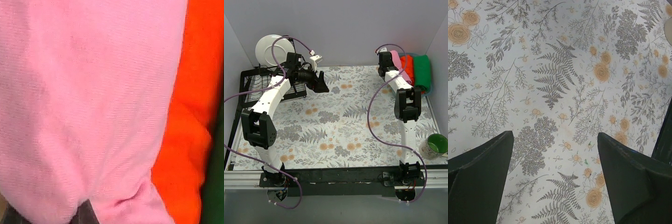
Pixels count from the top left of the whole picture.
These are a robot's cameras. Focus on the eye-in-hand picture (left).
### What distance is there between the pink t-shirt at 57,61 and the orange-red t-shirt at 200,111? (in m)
roughly 0.136 m

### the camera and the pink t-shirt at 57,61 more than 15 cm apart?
no

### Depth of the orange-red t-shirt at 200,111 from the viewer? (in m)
0.232 m.

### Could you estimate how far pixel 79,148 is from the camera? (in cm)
Somewhere near 11.7 cm.

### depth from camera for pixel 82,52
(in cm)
11.9 cm, roughly.

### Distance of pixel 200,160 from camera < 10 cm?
no

